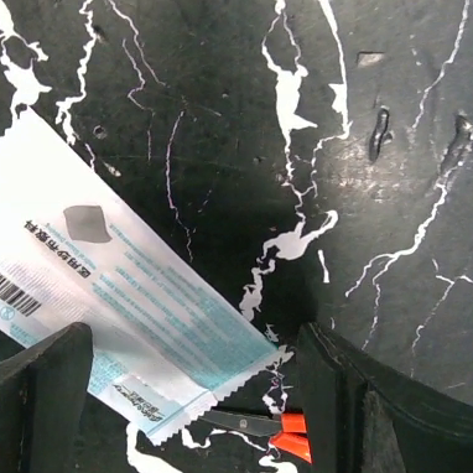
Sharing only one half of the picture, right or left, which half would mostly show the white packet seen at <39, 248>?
left
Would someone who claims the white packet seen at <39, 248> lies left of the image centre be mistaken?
no
